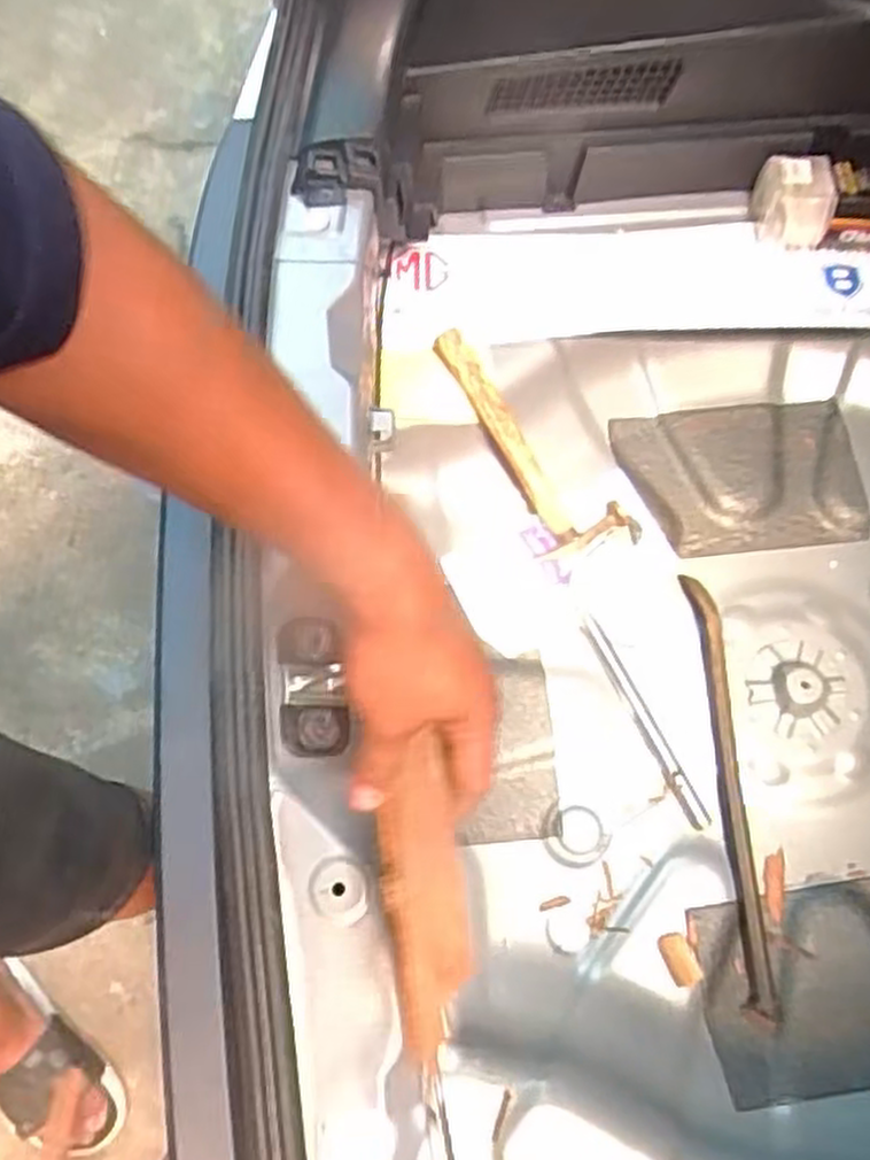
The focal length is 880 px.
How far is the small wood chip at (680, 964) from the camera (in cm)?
71.5
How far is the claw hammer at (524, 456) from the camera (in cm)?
80.8
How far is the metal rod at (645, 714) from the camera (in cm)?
79.3
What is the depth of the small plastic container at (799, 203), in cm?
80.8
